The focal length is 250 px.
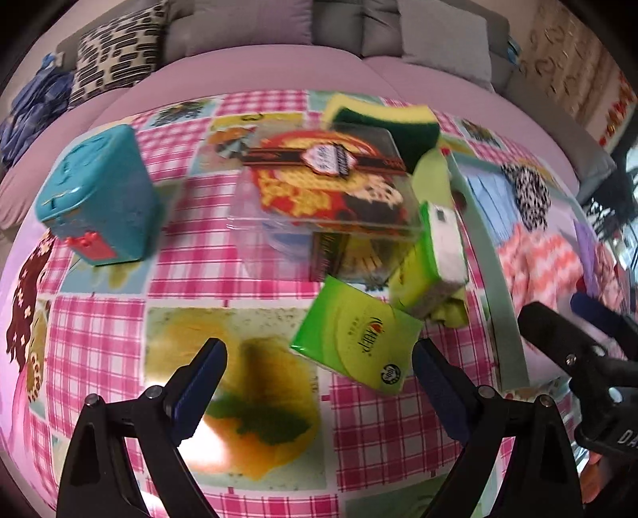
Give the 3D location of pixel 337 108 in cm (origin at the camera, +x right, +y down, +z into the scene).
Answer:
(1.4, -11.6, 14.3)

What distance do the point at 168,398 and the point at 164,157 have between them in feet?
0.828

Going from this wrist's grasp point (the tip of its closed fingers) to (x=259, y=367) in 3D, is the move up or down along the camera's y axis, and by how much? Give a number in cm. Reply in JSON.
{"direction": "down", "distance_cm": 1.9}

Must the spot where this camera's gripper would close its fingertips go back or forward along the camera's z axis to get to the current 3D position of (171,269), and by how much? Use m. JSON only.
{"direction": "forward", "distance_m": 0.025}

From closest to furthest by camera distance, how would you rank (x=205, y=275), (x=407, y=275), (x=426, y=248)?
(x=426, y=248) < (x=407, y=275) < (x=205, y=275)

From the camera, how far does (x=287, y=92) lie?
0.958 feet

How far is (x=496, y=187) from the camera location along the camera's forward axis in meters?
0.193

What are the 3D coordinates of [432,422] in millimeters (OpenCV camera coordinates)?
(72, 94, 122)

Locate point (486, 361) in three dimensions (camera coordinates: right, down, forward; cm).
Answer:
(12.5, 6.5, 14.2)

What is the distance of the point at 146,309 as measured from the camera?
13.8cm

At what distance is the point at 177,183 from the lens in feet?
0.635

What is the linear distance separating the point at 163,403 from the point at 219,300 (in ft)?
0.299

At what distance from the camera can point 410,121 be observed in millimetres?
152

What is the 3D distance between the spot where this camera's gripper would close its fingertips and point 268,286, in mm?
49

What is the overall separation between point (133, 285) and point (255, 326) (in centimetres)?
10.2

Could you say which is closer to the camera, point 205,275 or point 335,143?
point 335,143

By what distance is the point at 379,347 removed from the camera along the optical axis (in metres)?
0.121

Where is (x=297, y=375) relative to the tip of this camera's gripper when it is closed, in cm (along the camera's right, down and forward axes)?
(-1.2, 2.4, 0.2)

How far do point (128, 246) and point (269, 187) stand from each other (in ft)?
0.390

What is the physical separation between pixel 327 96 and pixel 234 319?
33.6cm

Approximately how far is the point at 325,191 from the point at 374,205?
0.084ft

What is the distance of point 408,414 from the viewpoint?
0.410 feet

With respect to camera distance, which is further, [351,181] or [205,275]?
[205,275]

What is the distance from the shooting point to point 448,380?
2.92 inches

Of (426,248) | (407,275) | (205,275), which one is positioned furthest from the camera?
(205,275)

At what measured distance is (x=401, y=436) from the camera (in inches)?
4.63

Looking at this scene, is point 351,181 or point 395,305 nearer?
point 351,181
